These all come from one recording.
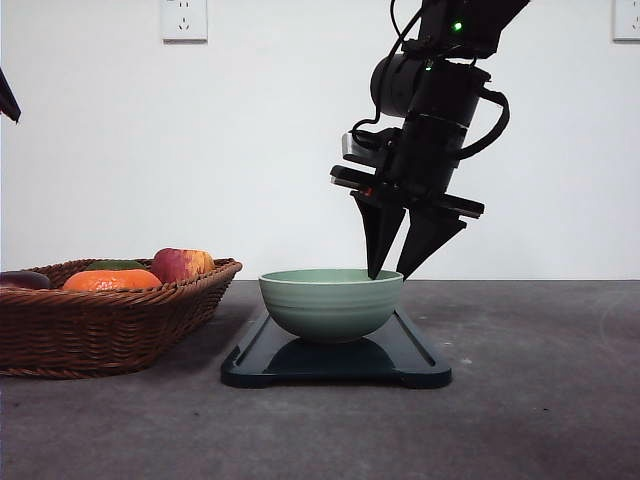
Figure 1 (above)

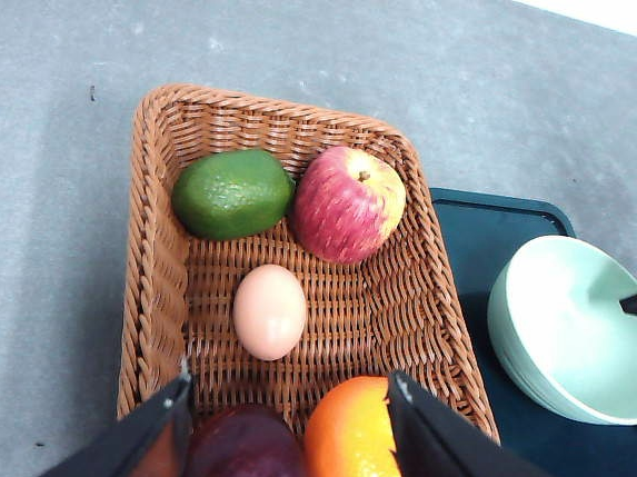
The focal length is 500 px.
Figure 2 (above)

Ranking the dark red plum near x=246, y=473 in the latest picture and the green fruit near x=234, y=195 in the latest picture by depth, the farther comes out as the green fruit.
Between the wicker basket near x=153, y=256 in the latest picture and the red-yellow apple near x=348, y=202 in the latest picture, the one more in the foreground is the wicker basket.
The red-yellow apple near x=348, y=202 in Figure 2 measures 69 mm across.
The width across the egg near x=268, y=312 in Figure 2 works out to 44 mm.
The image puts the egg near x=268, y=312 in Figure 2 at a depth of 290 mm.
